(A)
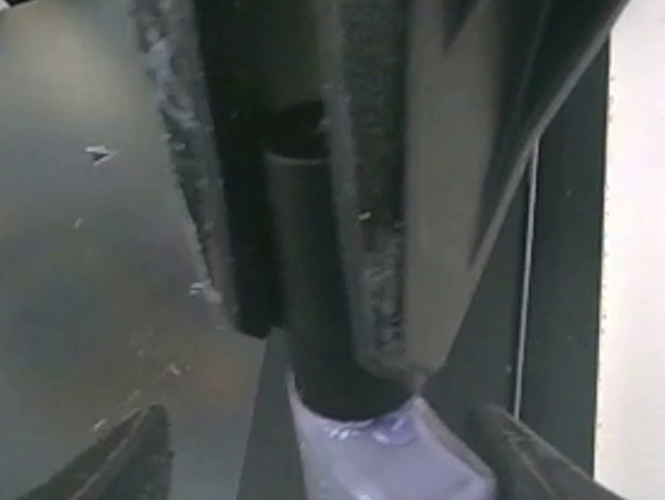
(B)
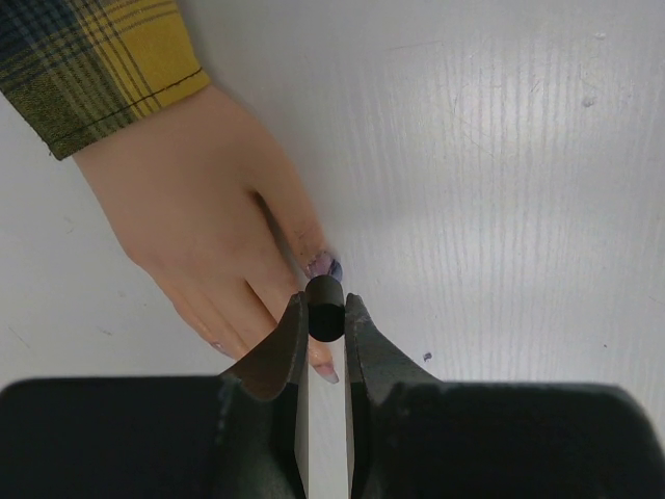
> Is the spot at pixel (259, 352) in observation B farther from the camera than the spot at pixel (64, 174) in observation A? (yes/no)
no
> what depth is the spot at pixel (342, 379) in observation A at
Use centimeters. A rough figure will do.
roughly 11 cm
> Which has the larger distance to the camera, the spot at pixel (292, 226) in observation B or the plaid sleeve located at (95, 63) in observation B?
the spot at pixel (292, 226) in observation B
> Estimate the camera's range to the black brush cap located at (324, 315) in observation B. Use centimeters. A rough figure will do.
roughly 14 cm
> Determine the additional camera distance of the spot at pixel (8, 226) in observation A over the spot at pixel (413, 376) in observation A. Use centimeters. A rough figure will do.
roughly 51 cm
